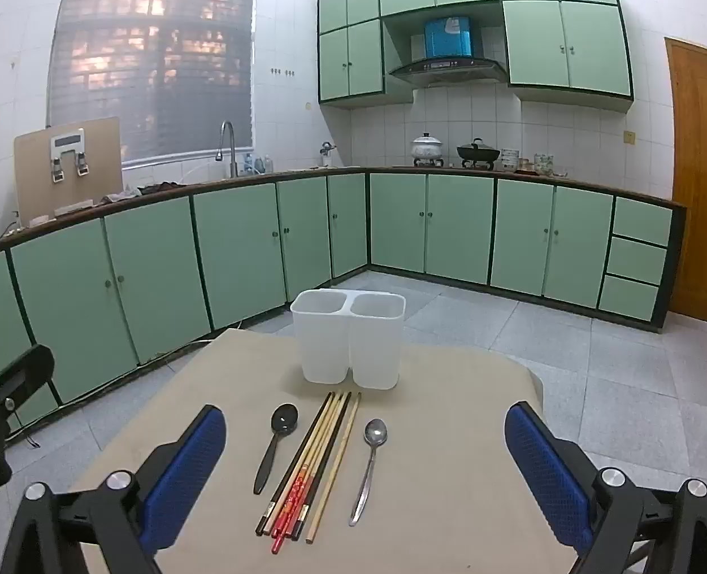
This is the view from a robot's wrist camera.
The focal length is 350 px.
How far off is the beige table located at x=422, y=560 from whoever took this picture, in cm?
22.9
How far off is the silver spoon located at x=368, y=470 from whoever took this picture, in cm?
33.9
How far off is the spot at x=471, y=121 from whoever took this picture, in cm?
234.7
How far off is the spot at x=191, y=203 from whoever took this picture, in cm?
142.9
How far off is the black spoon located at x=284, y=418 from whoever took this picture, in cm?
41.1
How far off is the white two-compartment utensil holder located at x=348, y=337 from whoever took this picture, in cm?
46.2
